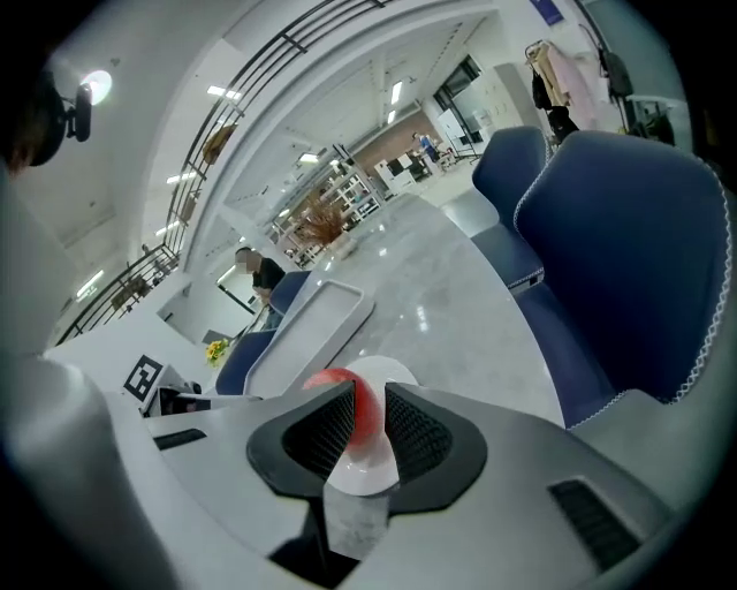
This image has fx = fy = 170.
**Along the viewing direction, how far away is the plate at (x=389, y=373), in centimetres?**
18.6 cm

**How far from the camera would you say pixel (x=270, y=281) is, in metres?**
1.582 m

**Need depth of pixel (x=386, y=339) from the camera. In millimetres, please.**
232 mm

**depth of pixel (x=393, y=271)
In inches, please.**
13.6 in

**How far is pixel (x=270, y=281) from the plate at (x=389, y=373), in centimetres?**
174.1 cm

